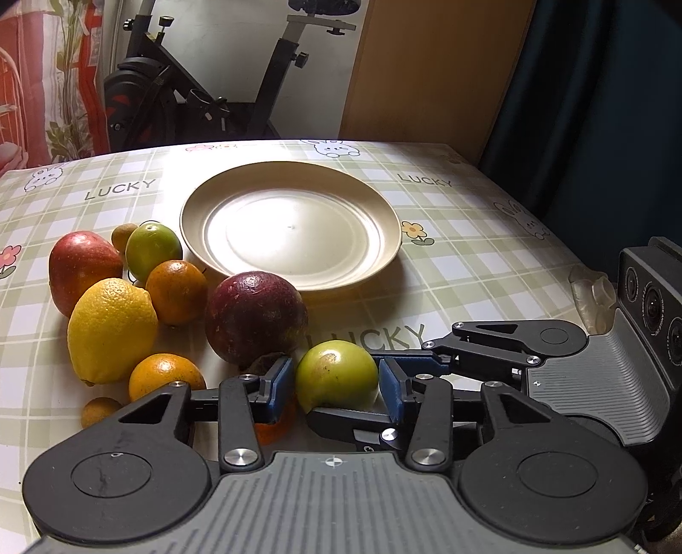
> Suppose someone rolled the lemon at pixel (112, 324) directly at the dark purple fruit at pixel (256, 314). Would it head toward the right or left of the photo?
Right.
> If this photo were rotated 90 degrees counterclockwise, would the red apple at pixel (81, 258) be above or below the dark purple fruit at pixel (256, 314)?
Below.
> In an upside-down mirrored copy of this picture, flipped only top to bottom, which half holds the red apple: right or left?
Left.
